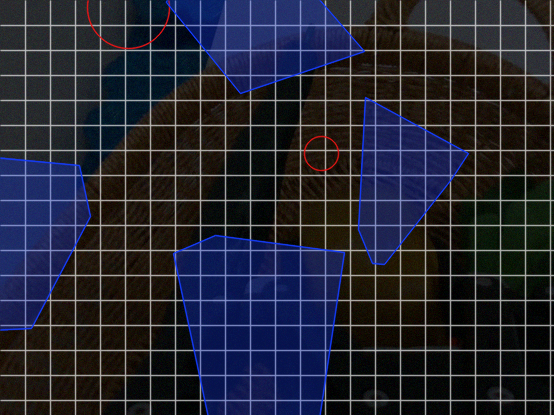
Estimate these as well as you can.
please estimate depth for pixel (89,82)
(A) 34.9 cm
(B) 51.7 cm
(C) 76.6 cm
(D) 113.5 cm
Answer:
(B) 51.7 cm
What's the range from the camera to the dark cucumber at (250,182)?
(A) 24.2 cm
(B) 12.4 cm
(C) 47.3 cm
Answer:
(A) 24.2 cm
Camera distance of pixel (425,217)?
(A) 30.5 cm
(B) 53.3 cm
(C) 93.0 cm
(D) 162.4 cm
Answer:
(A) 30.5 cm
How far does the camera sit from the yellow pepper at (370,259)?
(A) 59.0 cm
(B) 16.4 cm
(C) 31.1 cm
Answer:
(B) 16.4 cm
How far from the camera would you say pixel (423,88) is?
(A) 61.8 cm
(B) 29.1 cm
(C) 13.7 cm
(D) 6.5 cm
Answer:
(B) 29.1 cm
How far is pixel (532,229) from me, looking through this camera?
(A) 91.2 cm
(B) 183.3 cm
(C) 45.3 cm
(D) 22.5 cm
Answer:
(D) 22.5 cm
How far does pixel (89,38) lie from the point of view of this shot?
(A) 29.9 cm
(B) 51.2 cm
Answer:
(B) 51.2 cm
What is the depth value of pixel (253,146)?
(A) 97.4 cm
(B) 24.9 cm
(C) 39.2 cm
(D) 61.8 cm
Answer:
(B) 24.9 cm
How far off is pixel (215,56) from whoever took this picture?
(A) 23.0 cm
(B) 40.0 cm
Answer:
(B) 40.0 cm
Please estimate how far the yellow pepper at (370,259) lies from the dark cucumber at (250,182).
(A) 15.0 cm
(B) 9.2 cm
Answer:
(B) 9.2 cm
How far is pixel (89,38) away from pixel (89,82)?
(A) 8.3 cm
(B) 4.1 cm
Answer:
(B) 4.1 cm
